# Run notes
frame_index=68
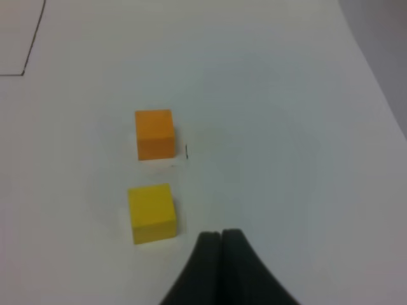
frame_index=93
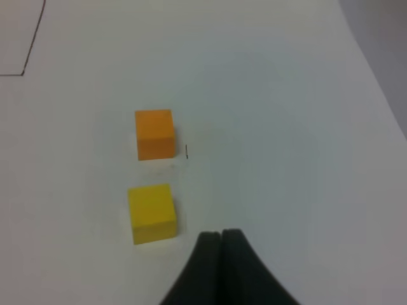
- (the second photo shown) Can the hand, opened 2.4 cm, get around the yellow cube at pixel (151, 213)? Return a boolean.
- False
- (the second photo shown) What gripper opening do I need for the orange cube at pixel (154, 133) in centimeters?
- It measures about 4.1 cm.
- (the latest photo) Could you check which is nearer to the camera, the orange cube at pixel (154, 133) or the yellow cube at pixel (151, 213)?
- I'd say the yellow cube.
